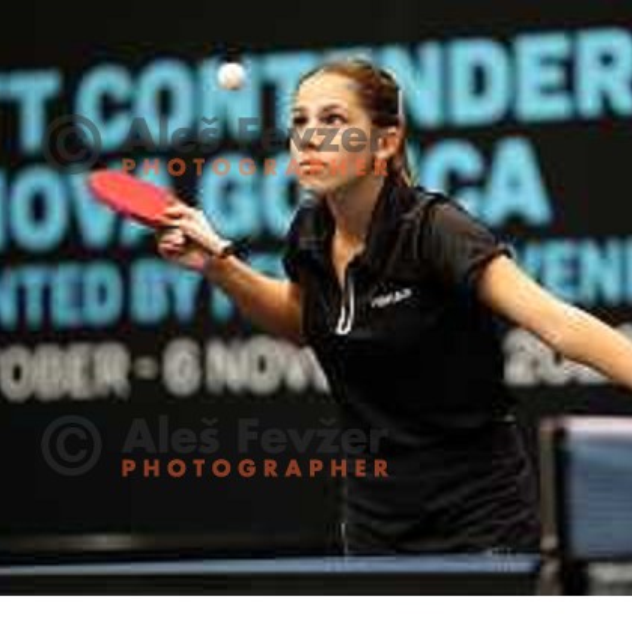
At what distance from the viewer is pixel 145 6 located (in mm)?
14488

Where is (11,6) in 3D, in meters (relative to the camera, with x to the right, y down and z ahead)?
(-1.14, -1.16, 14.74)

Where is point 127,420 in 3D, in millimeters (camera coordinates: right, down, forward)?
(-703, 389, 14637)

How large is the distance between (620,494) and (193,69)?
294 inches

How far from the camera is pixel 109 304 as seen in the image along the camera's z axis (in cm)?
1455

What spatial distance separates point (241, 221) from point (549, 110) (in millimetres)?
1304

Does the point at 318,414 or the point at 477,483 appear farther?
the point at 318,414

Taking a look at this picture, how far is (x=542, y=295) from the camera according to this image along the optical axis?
6.89 metres

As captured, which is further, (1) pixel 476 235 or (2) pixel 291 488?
(2) pixel 291 488

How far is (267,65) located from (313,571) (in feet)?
26.0

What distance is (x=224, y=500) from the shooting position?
1464 cm

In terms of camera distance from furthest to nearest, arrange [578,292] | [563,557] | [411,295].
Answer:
[578,292] > [411,295] > [563,557]

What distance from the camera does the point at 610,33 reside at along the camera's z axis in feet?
44.5

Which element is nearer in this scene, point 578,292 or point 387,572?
point 387,572

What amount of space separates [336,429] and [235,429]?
0.37 metres

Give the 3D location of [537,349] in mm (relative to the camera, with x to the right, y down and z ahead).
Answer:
(774, 118, 13687)

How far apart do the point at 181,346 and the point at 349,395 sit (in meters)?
7.18

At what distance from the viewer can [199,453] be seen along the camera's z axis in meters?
14.6

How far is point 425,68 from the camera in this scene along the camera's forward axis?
545 inches

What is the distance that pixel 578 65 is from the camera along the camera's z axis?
13.6m

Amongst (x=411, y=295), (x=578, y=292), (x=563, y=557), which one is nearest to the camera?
(x=563, y=557)

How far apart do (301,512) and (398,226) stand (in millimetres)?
7362

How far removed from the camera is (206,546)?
1306 centimetres
